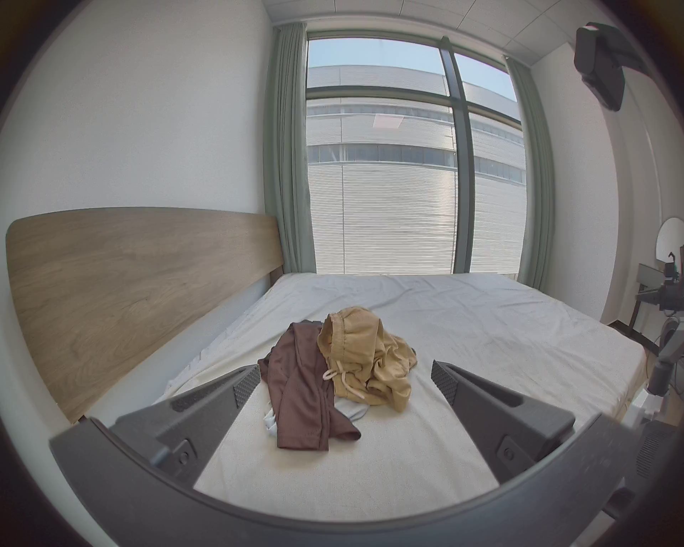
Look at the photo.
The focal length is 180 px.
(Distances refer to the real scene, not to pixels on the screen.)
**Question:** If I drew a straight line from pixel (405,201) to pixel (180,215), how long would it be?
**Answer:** Around 155.0cm, point to point.

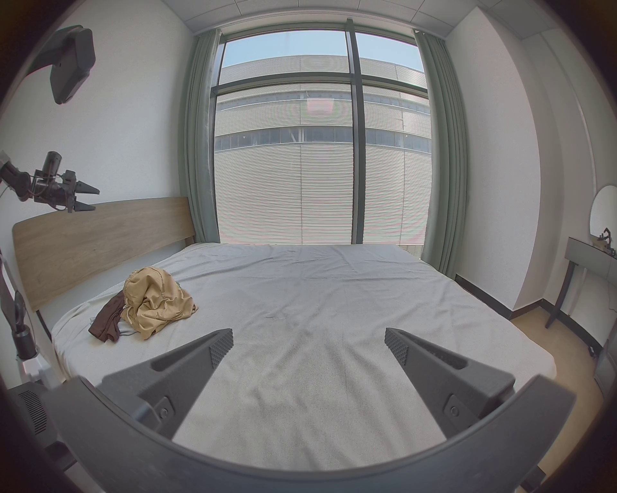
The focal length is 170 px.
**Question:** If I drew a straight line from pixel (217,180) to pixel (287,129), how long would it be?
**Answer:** Around 85.2cm, point to point.

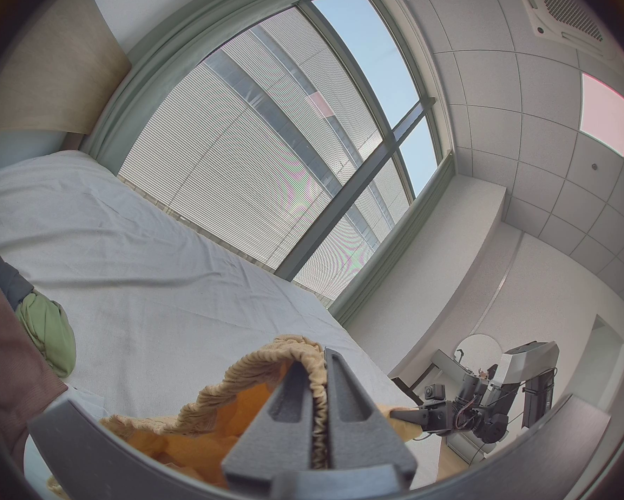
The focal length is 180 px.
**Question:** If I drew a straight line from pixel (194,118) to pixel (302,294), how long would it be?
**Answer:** Around 138.9cm, point to point.

